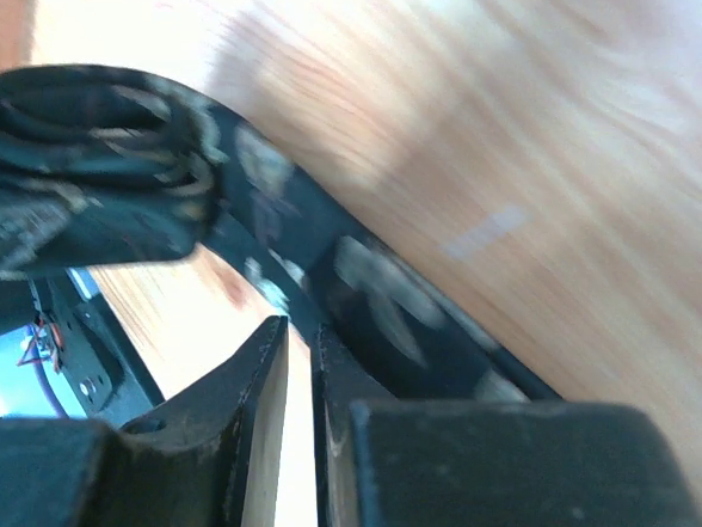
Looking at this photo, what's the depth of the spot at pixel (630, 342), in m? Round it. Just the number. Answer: 0.10
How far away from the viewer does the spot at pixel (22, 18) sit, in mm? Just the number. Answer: 224
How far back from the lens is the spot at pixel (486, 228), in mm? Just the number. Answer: 116
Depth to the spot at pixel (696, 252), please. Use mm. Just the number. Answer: 92
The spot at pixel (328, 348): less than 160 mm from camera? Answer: yes
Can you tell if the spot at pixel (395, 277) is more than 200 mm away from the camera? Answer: no
